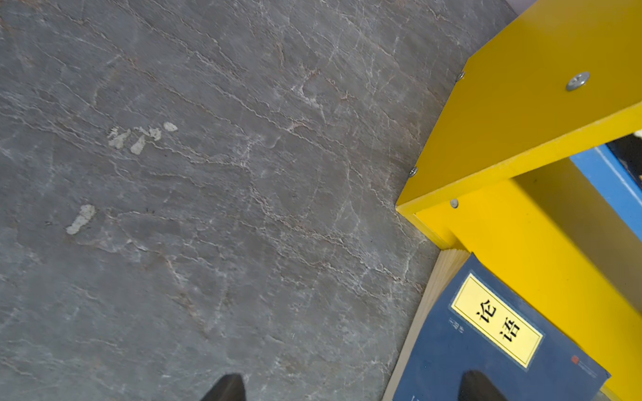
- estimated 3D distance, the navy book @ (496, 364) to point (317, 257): 16.9 cm.
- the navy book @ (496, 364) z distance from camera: 24.5 cm.
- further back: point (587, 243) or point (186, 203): Point (587, 243).
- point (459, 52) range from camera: 34.3 cm.
